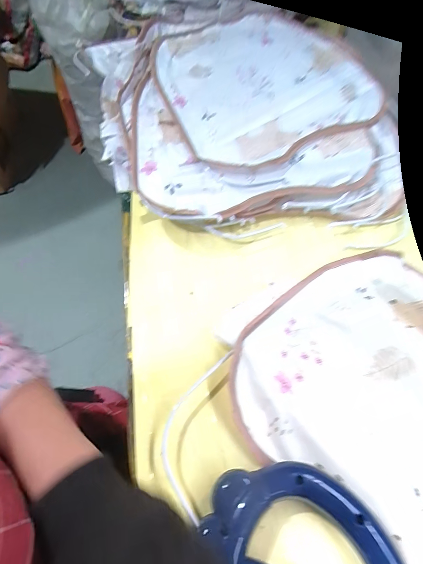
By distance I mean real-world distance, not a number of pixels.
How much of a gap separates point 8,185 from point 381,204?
1.552 m

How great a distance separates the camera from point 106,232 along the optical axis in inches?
55.95

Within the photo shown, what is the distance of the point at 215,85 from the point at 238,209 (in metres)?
0.239

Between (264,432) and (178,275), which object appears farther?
(178,275)

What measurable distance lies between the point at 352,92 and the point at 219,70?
0.232 metres

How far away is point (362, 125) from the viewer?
484mm

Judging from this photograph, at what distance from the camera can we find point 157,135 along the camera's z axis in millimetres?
460

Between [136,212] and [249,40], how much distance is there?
0.387m

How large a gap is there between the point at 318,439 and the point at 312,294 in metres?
0.164

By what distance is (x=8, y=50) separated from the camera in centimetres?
191.2

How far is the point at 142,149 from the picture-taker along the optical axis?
1.447 ft

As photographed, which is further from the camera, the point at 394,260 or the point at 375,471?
the point at 394,260

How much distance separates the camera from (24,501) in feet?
0.769

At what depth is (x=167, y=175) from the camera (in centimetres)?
42.1

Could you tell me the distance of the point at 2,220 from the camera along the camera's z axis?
4.641ft

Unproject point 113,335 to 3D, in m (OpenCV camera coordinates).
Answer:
(-0.357, 0.195, 1.085)

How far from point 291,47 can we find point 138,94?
29.7cm

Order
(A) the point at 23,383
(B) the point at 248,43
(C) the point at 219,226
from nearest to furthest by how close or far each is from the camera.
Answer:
(A) the point at 23,383 → (C) the point at 219,226 → (B) the point at 248,43

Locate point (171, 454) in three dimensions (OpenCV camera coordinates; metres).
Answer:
(-0.039, 0.170, 0.293)

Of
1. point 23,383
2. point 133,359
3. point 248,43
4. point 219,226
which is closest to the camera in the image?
point 23,383

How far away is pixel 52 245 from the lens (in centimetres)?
145.3

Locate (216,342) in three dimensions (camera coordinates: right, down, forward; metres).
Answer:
(0.006, 0.068, 0.339)

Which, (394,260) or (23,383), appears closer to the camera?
(23,383)
